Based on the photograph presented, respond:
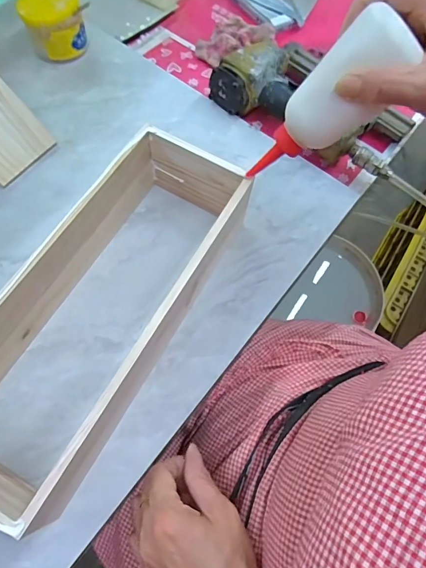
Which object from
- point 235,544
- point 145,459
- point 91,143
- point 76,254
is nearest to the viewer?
point 235,544

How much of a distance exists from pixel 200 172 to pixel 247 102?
0.161 metres

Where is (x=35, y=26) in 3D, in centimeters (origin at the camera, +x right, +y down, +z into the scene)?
(-22.6, -32.8, 48.2)

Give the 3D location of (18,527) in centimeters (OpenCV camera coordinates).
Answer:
(-12.6, 15.8, 25.1)

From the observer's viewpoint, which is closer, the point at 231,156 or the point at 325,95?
the point at 325,95

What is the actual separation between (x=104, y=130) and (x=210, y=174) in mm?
188

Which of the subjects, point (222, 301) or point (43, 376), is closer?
point (43, 376)

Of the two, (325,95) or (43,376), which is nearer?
(325,95)

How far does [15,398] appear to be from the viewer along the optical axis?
0.360 m

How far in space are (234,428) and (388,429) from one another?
22.6 cm

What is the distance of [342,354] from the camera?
1.403 feet

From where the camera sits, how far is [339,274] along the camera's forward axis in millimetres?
826

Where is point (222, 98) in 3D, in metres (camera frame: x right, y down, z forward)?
(0.012, -0.245, 0.504)

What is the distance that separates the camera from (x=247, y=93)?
1.599ft

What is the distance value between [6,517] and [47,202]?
32.0 cm

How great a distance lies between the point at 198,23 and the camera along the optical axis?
62.5cm

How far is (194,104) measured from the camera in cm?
51.9

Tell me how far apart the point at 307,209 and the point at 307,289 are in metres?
0.395

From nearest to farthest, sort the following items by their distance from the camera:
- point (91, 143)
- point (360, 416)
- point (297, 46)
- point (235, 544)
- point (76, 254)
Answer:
point (360, 416) → point (235, 544) → point (76, 254) → point (91, 143) → point (297, 46)

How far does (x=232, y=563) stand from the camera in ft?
0.905

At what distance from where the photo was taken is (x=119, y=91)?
517 mm

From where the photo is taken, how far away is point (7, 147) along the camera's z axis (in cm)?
44.4

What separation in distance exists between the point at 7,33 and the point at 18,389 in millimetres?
522
